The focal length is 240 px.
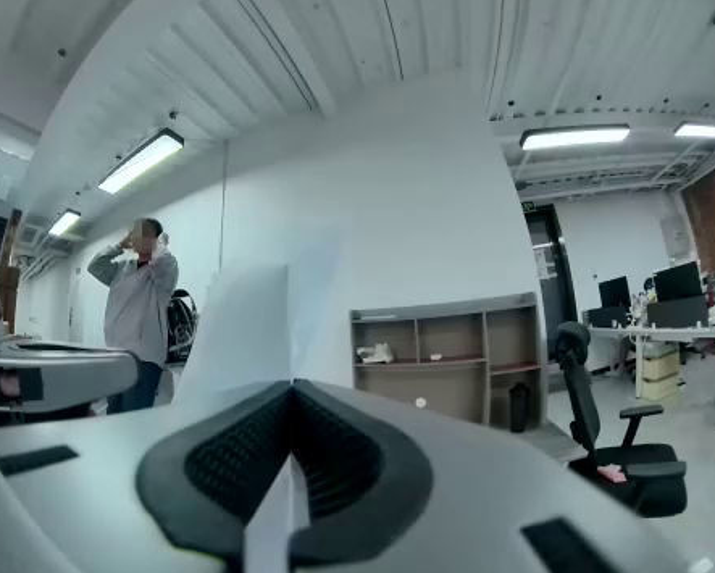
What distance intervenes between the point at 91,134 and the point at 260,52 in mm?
1710

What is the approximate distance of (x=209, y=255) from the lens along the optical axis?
168.0 centimetres

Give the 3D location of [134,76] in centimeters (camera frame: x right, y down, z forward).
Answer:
(-141.0, -142.3, 83.7)

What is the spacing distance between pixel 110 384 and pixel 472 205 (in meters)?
1.50

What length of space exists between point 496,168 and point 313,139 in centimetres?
120.8

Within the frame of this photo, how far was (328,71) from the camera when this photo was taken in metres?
1.33

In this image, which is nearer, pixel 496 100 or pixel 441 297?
pixel 441 297

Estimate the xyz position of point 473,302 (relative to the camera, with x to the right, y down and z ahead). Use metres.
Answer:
(0.588, 0.086, 1.232)

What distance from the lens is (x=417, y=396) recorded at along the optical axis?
4.086 ft

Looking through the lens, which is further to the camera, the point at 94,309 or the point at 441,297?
the point at 94,309

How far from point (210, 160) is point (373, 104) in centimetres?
153.1

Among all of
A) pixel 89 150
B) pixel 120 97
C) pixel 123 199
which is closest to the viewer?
pixel 120 97

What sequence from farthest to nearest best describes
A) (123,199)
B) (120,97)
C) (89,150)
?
(123,199) > (89,150) > (120,97)

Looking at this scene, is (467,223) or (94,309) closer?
(467,223)

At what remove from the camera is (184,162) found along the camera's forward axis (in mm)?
1871

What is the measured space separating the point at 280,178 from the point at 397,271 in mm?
1066

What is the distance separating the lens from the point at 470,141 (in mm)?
1312

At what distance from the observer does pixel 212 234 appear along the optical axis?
66.76 inches

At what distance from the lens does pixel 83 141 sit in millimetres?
1073

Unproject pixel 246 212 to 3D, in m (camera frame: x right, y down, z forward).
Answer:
(-0.821, -0.559, 1.636)

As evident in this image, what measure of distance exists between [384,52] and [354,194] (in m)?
1.02

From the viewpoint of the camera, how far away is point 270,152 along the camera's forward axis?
5.387 ft

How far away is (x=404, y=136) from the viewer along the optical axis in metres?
1.41
